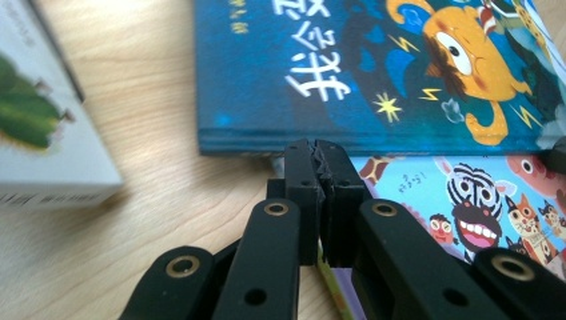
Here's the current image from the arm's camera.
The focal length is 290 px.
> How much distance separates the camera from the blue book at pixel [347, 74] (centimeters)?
Its depth is about 16.0 cm.
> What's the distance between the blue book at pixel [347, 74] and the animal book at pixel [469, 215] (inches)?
Approximately 4.1 in.
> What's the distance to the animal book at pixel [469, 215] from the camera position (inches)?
That's 6.3 in.
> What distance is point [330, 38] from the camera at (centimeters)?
Maybe 16.7 cm.
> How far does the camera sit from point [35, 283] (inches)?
The camera is 4.3 in from point [35, 283].
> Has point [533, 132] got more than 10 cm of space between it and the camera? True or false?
true
